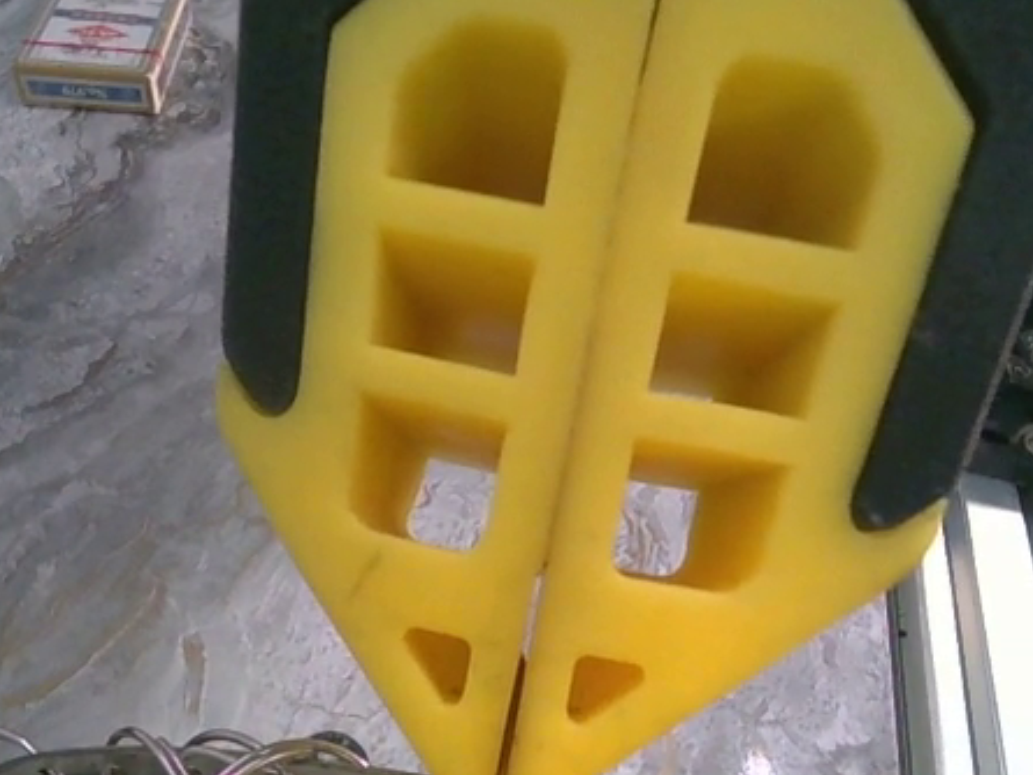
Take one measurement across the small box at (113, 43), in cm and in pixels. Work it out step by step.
Actual size ≈ 6.3 cm
Edge pixels: (31, 36), (179, 49)
Size in the image = √((179 − 31)² + (49 − 36)²) = 149 px
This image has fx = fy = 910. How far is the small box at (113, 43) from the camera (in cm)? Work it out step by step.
Depth = focal length × actual size / size in the image = 910 × 6.3 / 149 = 38.5 cm
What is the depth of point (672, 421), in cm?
6.2
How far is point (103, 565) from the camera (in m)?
0.266
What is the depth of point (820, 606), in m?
0.064
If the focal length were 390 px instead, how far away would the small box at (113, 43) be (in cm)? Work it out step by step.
Depth = focal length × actual size / size in the image = 390 × 6.3 / 149 = 16.5 cm
